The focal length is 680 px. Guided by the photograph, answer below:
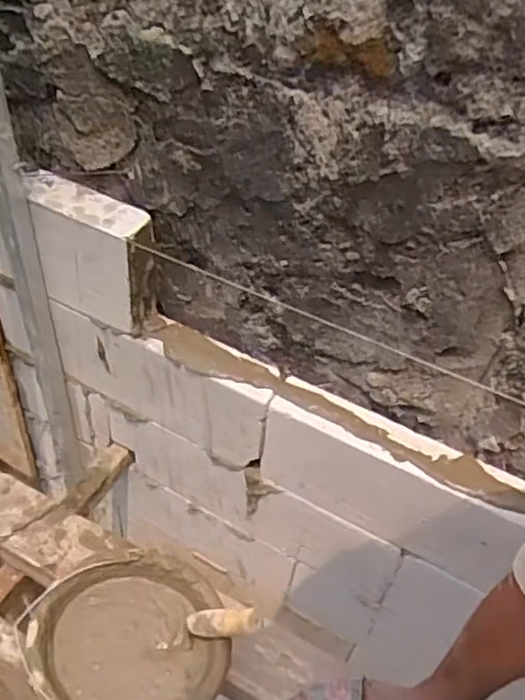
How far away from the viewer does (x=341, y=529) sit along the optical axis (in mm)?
1185

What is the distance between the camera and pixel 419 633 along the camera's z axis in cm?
120.4

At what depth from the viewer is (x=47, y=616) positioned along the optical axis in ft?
2.92

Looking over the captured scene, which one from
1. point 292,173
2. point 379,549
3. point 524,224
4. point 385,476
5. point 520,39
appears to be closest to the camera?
point 520,39

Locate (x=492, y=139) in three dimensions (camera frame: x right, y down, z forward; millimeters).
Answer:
(244, -224, 750)

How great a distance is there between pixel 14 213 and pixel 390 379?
624mm

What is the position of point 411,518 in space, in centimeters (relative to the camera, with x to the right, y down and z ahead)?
(22.7, 26.0, 105.8)

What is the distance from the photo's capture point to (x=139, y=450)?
134.0 cm

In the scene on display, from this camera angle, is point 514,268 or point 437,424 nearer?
point 514,268

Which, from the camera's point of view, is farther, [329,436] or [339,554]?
[339,554]

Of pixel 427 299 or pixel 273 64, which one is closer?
pixel 273 64

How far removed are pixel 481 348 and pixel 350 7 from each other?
457mm

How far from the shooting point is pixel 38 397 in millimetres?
1449

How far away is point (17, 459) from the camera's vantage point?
1648mm

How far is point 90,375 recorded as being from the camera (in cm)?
124.5

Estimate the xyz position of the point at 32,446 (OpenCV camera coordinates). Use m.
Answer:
(-0.562, 0.236, 1.609)

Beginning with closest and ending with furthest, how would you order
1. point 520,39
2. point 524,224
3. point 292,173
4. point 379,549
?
point 520,39 < point 524,224 < point 292,173 < point 379,549

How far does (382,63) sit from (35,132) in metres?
0.58

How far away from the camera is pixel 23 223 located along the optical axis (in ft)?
3.33

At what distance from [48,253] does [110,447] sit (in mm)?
488

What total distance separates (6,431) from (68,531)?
1.729 ft

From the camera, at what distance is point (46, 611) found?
35.14 inches

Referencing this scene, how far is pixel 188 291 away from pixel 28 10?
47.5 cm
